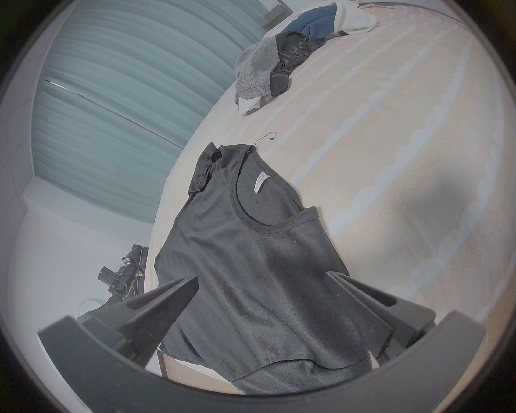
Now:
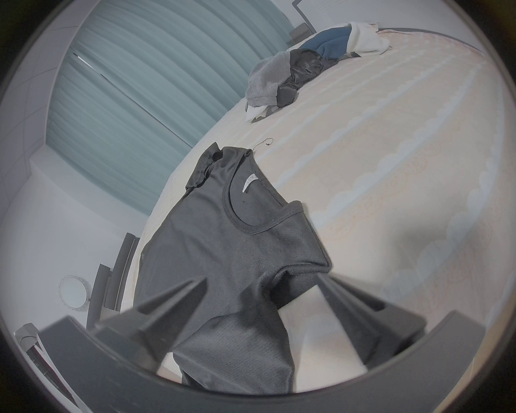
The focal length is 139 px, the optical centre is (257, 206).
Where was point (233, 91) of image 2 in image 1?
[217, 85]
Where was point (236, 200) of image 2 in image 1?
[247, 201]
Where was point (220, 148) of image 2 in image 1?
[217, 147]
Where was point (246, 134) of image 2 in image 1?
[243, 128]
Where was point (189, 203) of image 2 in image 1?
[194, 208]
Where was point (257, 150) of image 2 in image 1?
[260, 145]
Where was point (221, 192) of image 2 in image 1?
[228, 193]
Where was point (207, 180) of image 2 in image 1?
[210, 182]
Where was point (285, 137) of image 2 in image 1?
[289, 129]
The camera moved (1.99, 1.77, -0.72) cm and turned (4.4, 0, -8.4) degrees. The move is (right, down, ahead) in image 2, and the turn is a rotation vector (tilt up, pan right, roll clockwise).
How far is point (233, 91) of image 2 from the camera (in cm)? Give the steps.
Match in image 1: (217, 85)
Lens distortion: too large to triangulate
Depth by eye ≈ 113.2 cm
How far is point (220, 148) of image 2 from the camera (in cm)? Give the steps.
Match in image 1: (217, 147)
Lens distortion: small
Corrected for the turn = (217, 147) rotated by (-4.4, 0, 8.4) degrees = (226, 154)
Disparity in x = 226 − 220 = 6 px, too small to triangulate
Depth by eye ≈ 43.0 cm
